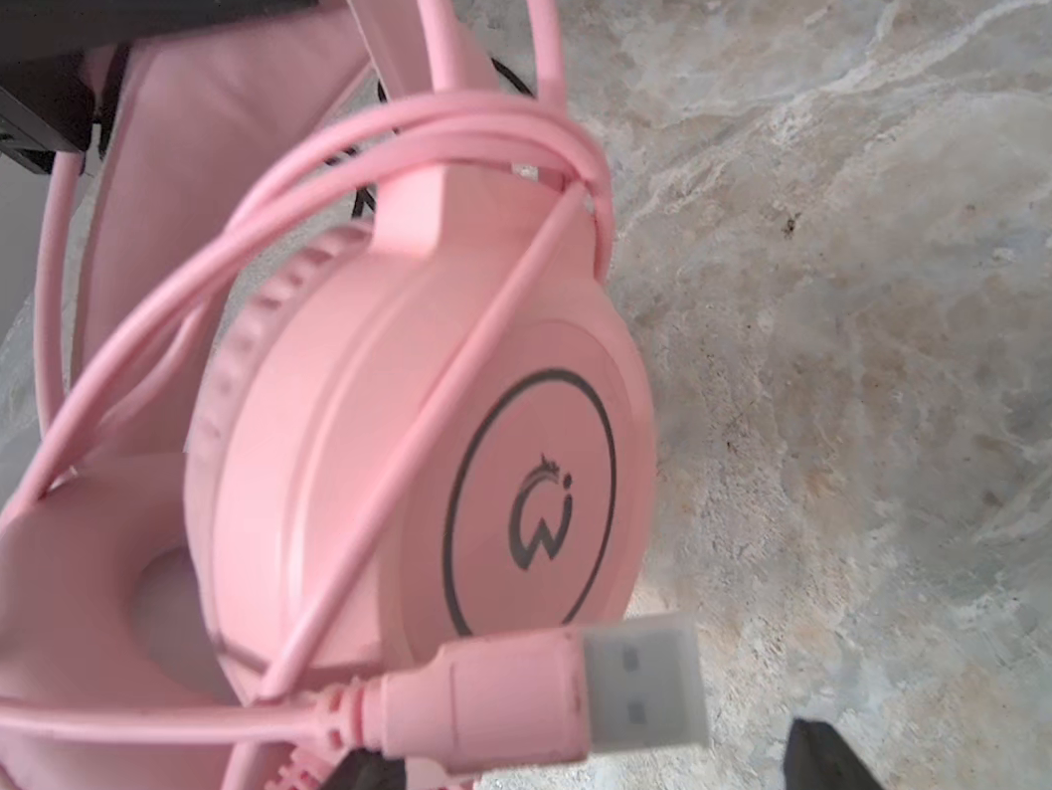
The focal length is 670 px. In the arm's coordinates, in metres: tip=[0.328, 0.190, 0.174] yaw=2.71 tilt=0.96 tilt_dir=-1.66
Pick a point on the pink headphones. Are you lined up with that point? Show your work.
Pink headphones: at (239, 609)
Where the gripper would land if it went straight down: (583, 763)
Gap right in the picture ≈ -0.045 m
Gap up in the picture ≈ 0.020 m
Picture right, in the arm's axes = (cos(yaw), sin(yaw)) = (cos(2.71), sin(2.71)) = (-0.908, 0.418)
Picture up, in the arm's axes = (-sin(yaw), cos(yaw)) = (-0.418, -0.908)
Move = gap right × picture right + gap up × picture up = -0.045 × (-0.908, 0.418) + 0.020 × (-0.418, -0.908) = (0.033, -0.037) m
New position = tip + move = (0.328, 0.190) + (0.033, -0.037) = (0.361, 0.153) m
Distance to move = √(0.033² + (-0.037)²) = 0.050 m
Lined up (within 0.02 m)? 0.050 ≥ 0.02, so no
